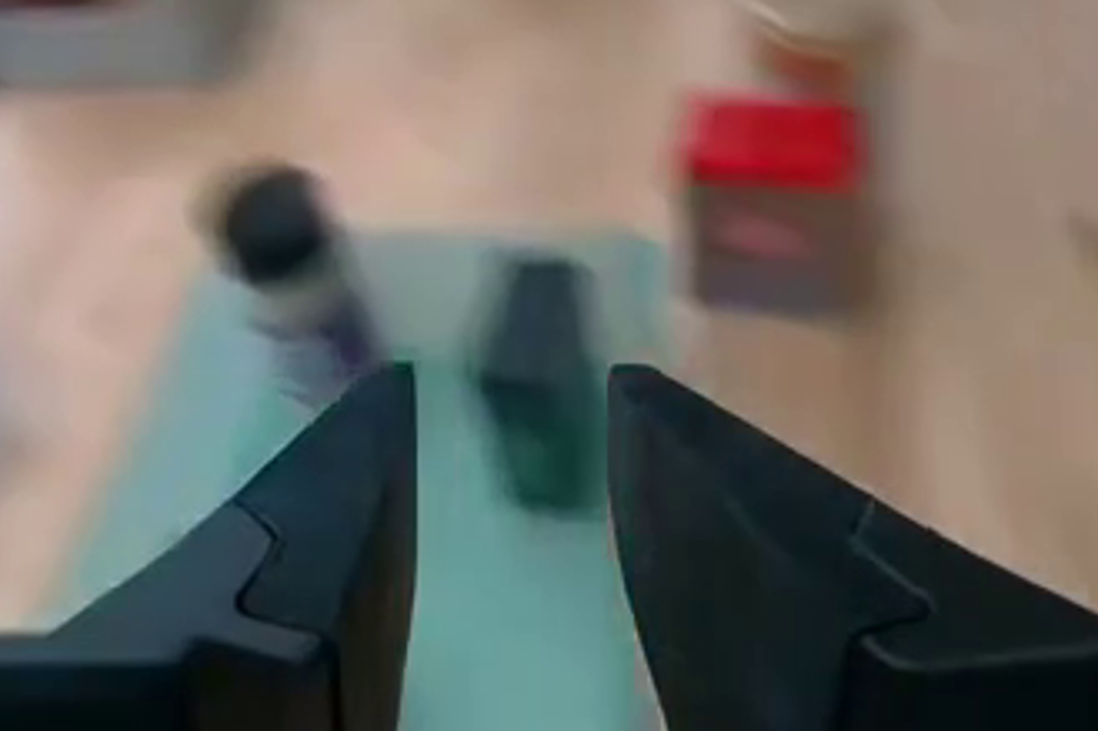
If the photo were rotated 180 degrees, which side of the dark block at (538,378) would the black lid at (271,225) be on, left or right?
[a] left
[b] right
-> [b]
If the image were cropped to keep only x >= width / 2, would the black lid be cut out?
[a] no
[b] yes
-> [b]
